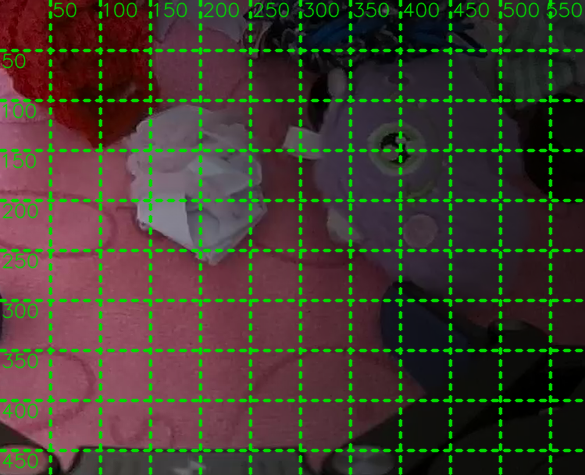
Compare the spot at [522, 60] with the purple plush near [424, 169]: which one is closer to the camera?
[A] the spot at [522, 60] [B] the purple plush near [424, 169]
B
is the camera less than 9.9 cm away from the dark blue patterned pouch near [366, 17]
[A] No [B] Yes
A
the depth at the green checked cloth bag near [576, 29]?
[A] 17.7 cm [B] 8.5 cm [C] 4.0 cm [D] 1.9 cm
A
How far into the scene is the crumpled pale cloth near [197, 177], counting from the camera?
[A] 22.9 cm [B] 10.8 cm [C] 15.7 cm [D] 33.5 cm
C
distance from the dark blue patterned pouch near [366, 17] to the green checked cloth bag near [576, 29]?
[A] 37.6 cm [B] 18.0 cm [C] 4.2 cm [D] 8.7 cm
D
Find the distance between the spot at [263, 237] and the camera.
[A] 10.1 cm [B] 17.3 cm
B
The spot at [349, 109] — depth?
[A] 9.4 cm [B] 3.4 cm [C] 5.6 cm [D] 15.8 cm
D
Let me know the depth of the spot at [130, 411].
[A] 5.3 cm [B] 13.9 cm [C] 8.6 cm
B
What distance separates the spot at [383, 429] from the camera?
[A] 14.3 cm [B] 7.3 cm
B
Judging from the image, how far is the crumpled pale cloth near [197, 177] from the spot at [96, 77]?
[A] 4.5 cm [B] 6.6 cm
A
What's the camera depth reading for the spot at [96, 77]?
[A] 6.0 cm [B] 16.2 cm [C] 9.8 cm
B
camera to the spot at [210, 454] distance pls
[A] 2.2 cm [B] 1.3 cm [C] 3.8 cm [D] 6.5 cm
D
